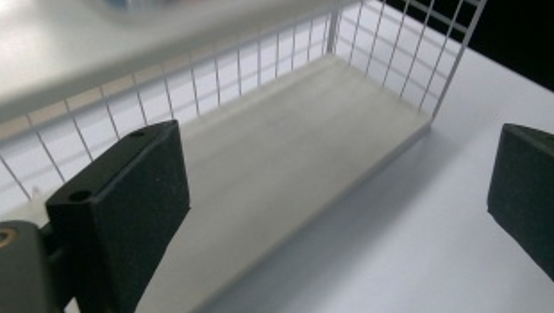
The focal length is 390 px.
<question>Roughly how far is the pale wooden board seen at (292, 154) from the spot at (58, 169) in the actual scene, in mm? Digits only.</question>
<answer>197</answer>
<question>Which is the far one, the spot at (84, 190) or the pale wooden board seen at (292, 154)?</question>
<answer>pale wooden board seen at (292, 154)</answer>
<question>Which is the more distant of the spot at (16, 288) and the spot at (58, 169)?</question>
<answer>spot at (58, 169)</answer>
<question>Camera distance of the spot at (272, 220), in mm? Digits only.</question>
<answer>306</answer>
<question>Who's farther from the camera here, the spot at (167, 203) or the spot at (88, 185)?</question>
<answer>spot at (167, 203)</answer>
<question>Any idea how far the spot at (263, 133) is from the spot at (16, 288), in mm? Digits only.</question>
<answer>317</answer>
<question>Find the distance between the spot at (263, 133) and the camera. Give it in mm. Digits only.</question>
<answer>371</answer>
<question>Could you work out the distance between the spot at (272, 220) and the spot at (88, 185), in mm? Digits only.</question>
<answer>238</answer>
